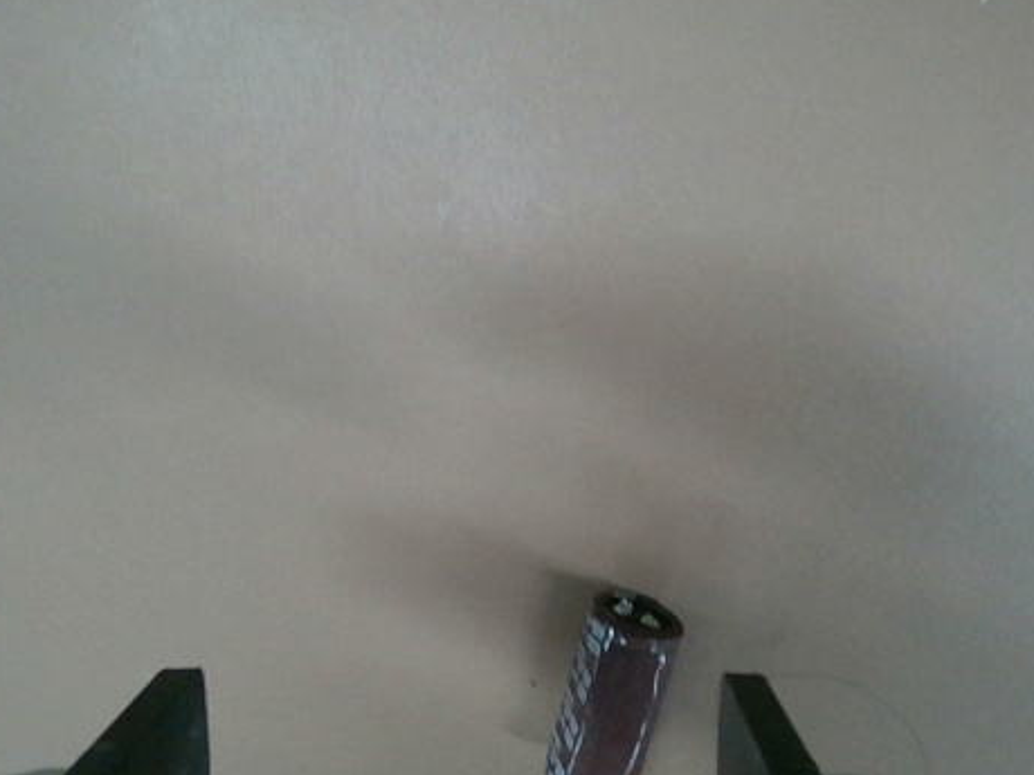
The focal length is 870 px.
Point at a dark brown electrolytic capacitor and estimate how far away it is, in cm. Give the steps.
Position in the image: (623, 663)
Endpoints: (568, 688), (656, 714)
Size in the image = √((656 - 568)² + (714 - 688)²) = 92 px
Physical size ≈ 2.8 cm
Distance = focal length · physical size / size in the image = 870 · 2.8 / 92 = 26.5 cm
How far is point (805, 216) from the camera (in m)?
0.260
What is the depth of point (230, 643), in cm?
30.1
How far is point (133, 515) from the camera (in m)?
0.297
